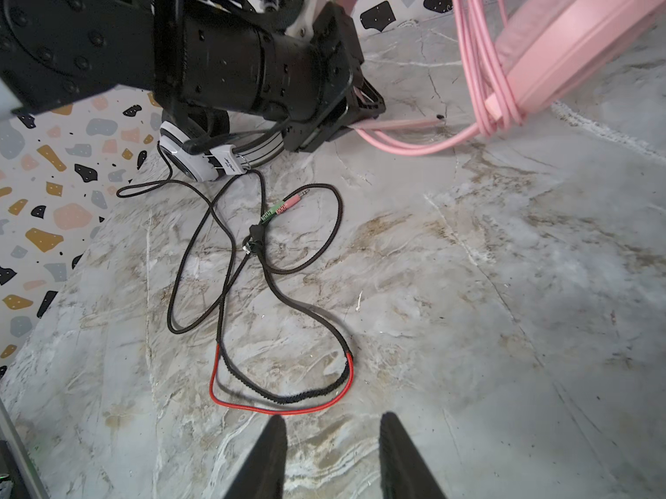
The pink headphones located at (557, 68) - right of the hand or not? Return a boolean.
True
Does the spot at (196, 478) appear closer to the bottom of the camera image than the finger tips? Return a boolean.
True.
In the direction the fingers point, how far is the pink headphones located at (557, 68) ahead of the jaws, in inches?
The fingertips would draw level with the pink headphones located at (557, 68) after a forward move of 5 inches.
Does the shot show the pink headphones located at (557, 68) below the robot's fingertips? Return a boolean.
False.
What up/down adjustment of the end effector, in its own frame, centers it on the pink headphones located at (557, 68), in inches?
In the tool frame, the vertical correction needed to align with the pink headphones located at (557, 68) is 4 inches up.
